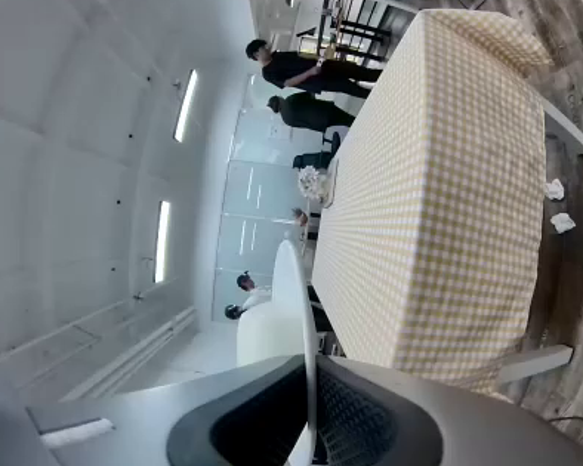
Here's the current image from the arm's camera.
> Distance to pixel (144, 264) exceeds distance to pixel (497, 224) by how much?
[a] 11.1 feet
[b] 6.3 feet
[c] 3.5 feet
[a] 11.1 feet
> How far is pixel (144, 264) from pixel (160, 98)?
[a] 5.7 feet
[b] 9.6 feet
[b] 9.6 feet
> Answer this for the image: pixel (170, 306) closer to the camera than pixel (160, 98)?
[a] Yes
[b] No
[b] No
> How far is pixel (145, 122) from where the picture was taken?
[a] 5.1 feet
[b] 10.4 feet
[b] 10.4 feet
